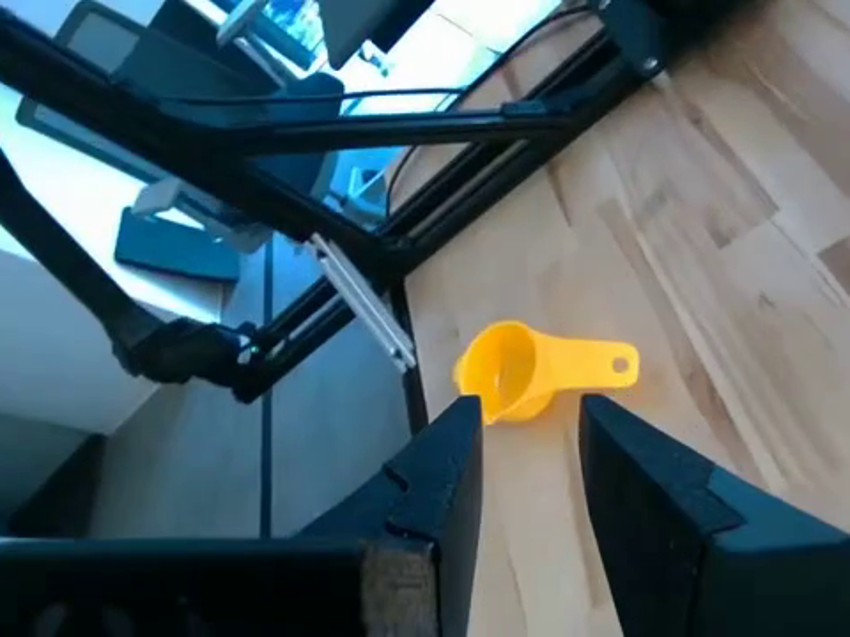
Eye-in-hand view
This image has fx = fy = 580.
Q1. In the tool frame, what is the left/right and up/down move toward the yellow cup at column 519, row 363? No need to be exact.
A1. right 2 centimetres; down 13 centimetres

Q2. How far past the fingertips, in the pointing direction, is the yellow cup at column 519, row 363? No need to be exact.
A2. 30 centimetres

